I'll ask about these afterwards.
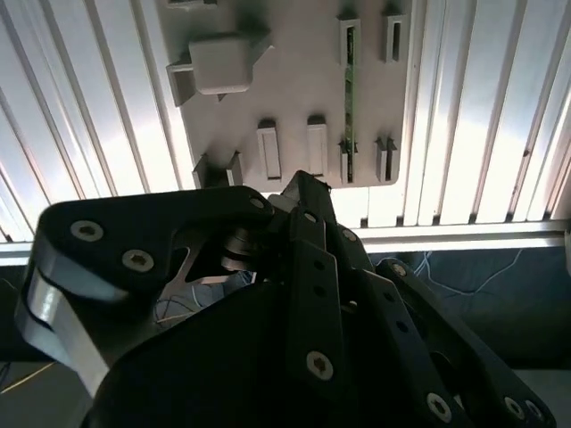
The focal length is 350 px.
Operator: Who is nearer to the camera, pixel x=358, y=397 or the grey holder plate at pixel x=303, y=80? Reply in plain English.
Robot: It looks like pixel x=358, y=397 is nearer.
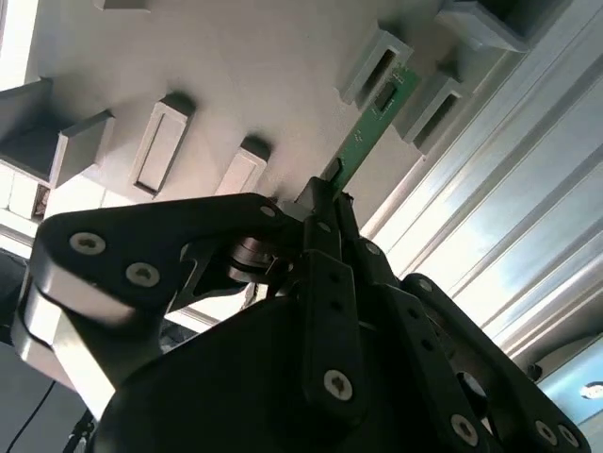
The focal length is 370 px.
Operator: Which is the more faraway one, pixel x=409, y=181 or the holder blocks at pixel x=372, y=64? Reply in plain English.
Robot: It's pixel x=409, y=181.
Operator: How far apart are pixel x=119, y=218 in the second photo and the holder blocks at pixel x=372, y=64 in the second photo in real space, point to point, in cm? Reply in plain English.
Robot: Roughly 12.9cm in a straight line.
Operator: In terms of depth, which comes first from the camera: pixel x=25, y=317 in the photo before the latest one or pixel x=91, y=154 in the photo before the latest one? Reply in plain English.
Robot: Pixel x=25, y=317 in the photo before the latest one is the nearer one.
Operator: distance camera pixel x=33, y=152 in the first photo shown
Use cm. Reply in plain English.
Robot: Approximately 37.2cm.
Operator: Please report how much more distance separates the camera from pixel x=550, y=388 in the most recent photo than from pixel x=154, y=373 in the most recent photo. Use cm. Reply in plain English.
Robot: Pixel x=550, y=388 in the most recent photo sits 19.9cm further back.
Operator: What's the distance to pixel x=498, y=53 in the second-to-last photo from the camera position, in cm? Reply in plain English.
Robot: 30.3cm.
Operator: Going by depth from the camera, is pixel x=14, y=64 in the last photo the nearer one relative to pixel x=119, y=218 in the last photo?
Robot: Nope
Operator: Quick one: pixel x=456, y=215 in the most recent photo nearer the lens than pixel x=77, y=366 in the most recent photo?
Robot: Nope
